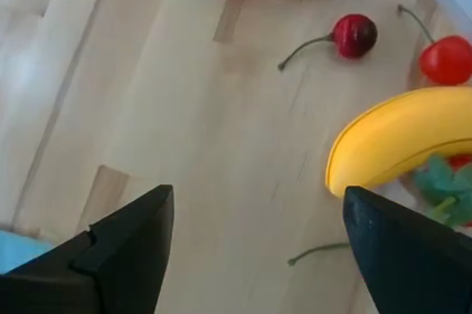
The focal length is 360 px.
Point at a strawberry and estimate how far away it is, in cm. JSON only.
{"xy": [461, 184], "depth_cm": 15.7}
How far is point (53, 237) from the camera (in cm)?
23.0
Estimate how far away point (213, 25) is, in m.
0.23
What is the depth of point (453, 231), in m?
0.07
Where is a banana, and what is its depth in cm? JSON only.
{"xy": [445, 121], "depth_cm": 16.0}
